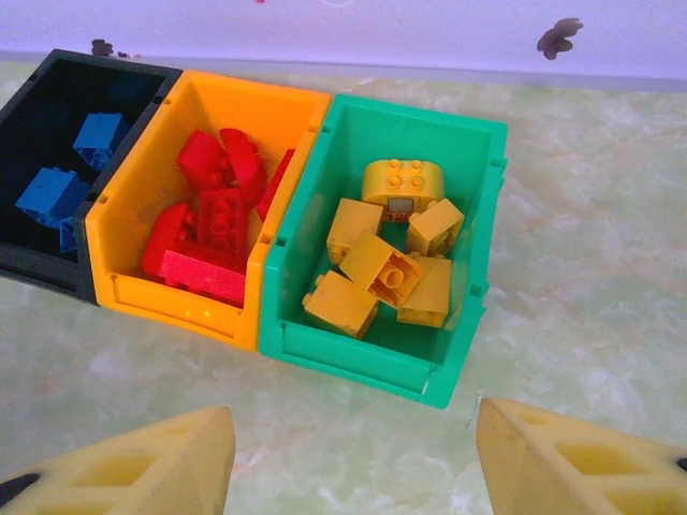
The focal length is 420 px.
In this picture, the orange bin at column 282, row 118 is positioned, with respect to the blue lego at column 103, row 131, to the right.
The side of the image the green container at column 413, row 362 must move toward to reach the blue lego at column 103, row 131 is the left.
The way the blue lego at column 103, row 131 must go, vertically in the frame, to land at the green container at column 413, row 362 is down.
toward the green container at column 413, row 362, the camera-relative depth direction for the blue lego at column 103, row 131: closer
